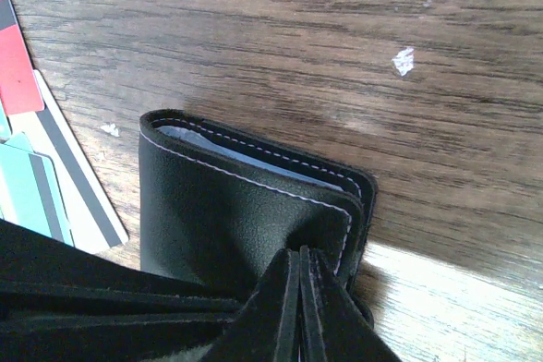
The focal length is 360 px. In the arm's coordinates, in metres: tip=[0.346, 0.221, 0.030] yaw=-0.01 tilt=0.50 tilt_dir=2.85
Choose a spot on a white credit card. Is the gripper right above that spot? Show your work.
White credit card: pixel (95, 223)
Spot straight below the gripper: (324, 239)
Error right in the image ≈ -0.118 m
Error up in the image ≈ -0.027 m, ignoring height (the point only appears above the landing spot because of the viewpoint)
Image right, in the arm's axes = (cos(yaw), sin(yaw)) = (cos(-0.01), sin(-0.01)) = (1.000, -0.010)
Image up, in the arm's axes = (-sin(yaw), cos(yaw)) = (0.010, 1.000)
Move = error right · image right + error up · image up = -0.118 · (1.000, -0.010) + (-0.027) · (0.010, 1.000) = (-0.118, -0.026) m
New position = tip + move = (0.346, 0.221) + (-0.118, -0.026) = (0.228, 0.195) m
Distance to move = √((-0.118)² + (-0.026)²) = 0.121 m
Lined up (within 0.02 m)? 0.121 ≥ 0.02, so no
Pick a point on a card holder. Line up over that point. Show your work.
Card holder: pixel (233, 196)
Spot straight below the gripper: (324, 239)
Error right in the image ≈ -0.019 m
Error up in the image ≈ 0.019 m
Image right, in the arm's axes = (cos(yaw), sin(yaw)) = (cos(-0.01), sin(-0.01)) = (1.000, -0.010)
Image up, in the arm's axes = (-sin(yaw), cos(yaw)) = (0.010, 1.000)
Move = error right · image right + error up · image up = -0.019 · (1.000, -0.010) + 0.019 · (0.010, 1.000) = (-0.019, 0.019) m
New position = tip + move = (0.346, 0.221) + (-0.019, 0.019) = (0.327, 0.240) m
Distance to move = √((-0.019)² + 0.019²) = 0.027 m
Lined up already (within 0.02 m)? 0.027 ≥ 0.02, so no
